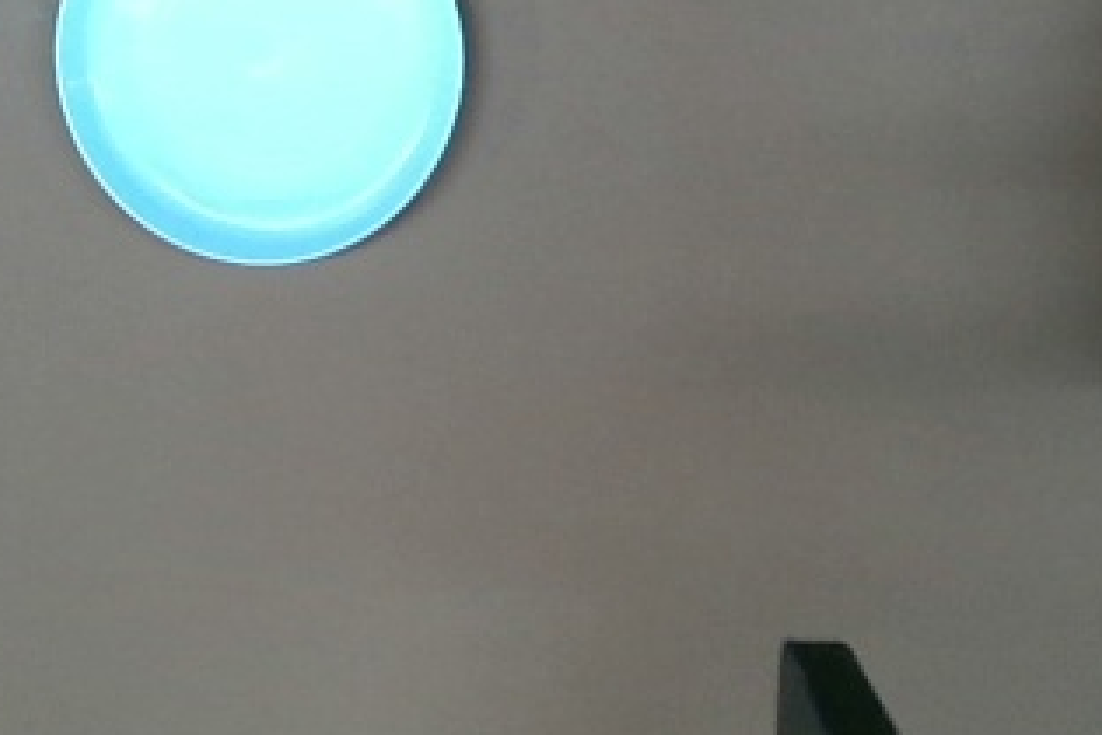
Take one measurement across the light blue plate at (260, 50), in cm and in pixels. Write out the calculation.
Real size ≈ 18.4 cm
Edges: (57, 57), (463, 57)
Apparent size = 463 - 57 = 406 px
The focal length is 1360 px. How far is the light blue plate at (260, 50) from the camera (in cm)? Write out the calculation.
Depth = focal length × real size / apparent size = 1360 × 18.4 / 406 = 61.6 cm
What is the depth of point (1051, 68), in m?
0.595
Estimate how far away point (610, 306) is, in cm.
62.6
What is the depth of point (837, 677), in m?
0.139
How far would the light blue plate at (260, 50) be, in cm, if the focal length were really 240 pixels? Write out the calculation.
Depth = focal length × real size / apparent size = 240 × 18.4 / 406 = 10.9 cm
